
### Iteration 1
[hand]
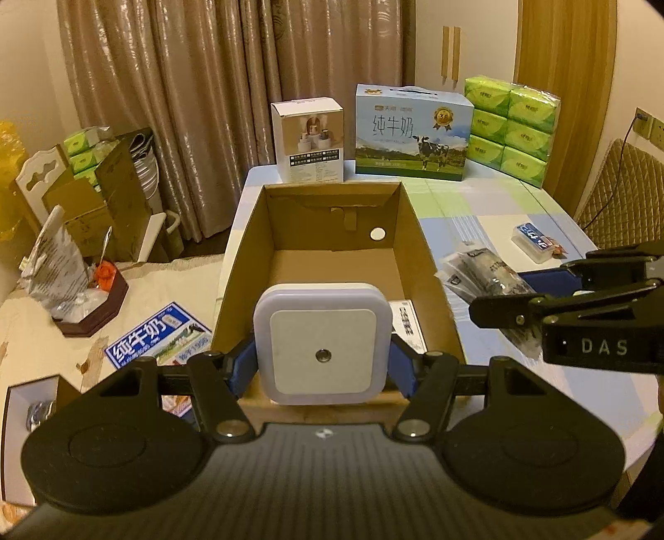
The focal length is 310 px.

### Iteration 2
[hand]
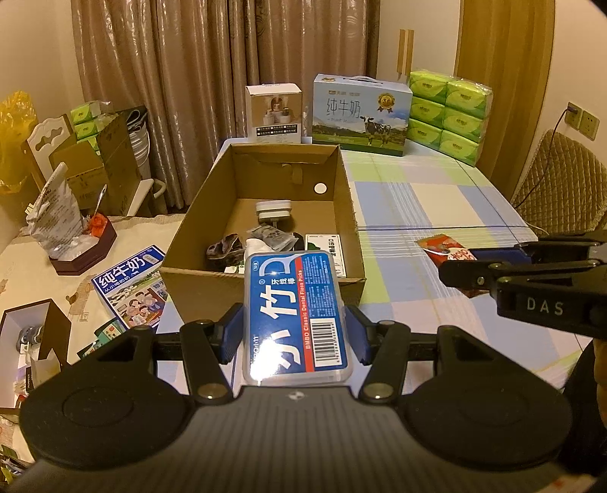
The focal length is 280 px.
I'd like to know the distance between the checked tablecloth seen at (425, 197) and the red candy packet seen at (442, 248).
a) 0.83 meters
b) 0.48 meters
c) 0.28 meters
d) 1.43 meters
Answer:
b)
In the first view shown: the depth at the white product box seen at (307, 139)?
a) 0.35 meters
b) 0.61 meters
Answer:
b)
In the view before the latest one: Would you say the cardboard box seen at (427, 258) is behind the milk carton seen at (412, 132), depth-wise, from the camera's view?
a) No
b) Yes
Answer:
a)
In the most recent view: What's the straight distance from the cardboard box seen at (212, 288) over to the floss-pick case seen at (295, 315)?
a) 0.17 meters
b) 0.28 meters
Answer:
a)
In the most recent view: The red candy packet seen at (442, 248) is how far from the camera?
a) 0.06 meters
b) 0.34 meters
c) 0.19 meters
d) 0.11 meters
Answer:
c)
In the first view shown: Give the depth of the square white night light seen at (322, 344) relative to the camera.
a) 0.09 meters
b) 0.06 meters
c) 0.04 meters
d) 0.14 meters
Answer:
d)
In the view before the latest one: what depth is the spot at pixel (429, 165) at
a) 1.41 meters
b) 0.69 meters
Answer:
b)
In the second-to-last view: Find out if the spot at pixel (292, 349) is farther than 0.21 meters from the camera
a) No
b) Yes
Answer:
a)
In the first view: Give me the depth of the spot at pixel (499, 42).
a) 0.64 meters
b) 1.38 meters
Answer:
a)
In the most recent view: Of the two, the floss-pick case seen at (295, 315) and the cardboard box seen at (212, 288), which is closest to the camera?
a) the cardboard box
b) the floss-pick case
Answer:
b)
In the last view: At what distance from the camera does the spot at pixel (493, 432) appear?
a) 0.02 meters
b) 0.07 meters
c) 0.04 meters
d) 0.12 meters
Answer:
c)
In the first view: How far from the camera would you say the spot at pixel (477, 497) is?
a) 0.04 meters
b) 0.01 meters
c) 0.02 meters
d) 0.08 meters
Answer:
a)
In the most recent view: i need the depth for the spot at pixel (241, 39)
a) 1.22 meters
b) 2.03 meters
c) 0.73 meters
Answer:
a)
